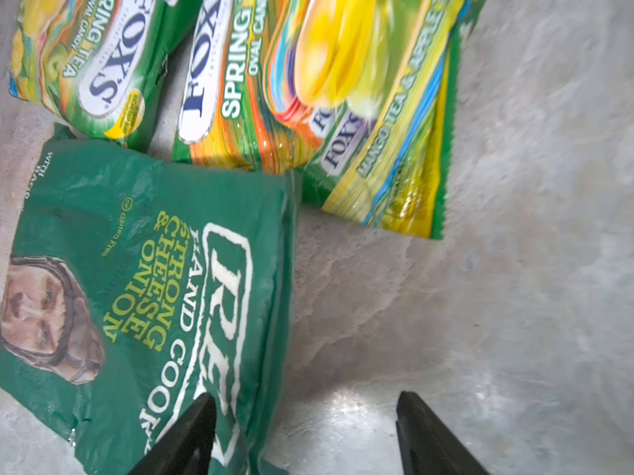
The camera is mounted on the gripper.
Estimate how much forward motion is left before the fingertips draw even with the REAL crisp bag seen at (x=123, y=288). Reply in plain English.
Close to 6.6 centimeters.
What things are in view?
A crisp bag, candy packets and gripper fingertips
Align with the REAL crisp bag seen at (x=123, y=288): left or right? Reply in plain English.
My answer: left.
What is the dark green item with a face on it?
A bag of hand cooked crisps
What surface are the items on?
They are on a smooth, mottled grey surface.
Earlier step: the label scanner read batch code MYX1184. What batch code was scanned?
The scanned batch code was MYX1184.
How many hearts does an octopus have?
Three hearts
